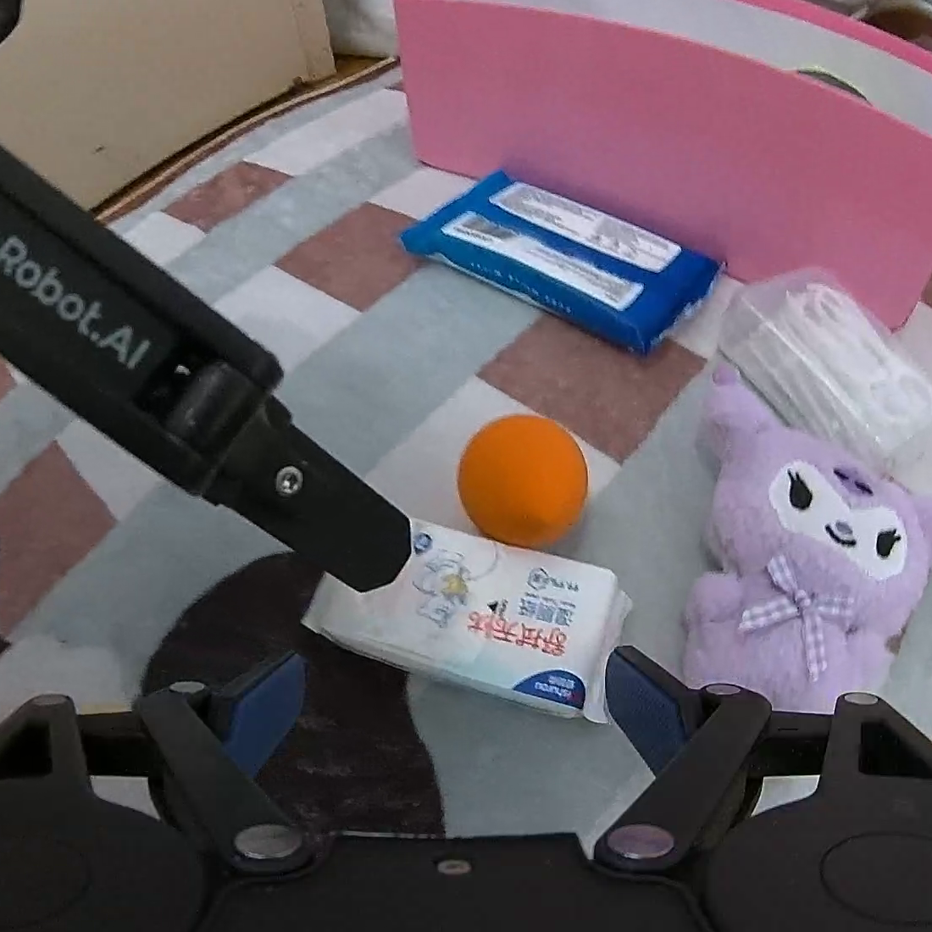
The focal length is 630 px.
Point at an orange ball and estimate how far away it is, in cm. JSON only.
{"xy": [524, 471], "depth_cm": 17.6}
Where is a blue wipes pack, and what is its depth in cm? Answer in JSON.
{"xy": [585, 264], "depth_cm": 24.9}
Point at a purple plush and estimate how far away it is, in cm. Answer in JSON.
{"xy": [824, 547], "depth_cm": 15.2}
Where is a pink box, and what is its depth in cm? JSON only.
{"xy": [646, 92], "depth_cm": 21.3}
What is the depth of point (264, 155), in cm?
36.4
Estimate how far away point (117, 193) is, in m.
0.374
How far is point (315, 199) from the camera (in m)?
0.322
